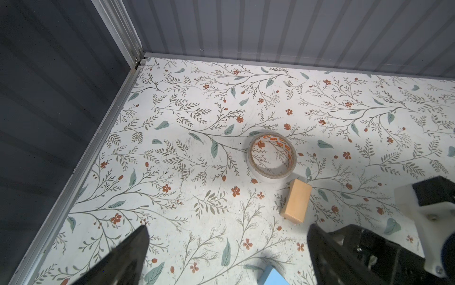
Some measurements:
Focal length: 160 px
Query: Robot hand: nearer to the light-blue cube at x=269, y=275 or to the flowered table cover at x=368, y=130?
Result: The light-blue cube.
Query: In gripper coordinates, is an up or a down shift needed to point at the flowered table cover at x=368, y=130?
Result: Down.
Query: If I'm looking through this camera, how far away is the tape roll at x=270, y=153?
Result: 32.6 centimetres.
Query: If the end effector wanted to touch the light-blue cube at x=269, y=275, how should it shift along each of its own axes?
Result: Right: 5.7 centimetres, down: 15.7 centimetres, forward: 5.5 centimetres.
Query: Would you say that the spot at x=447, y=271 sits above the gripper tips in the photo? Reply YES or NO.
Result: NO.
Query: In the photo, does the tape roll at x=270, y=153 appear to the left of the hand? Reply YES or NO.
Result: NO.
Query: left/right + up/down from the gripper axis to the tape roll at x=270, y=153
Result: Right: 9.2 centimetres, down: 7.8 centimetres.
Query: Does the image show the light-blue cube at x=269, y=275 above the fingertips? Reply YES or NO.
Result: NO.
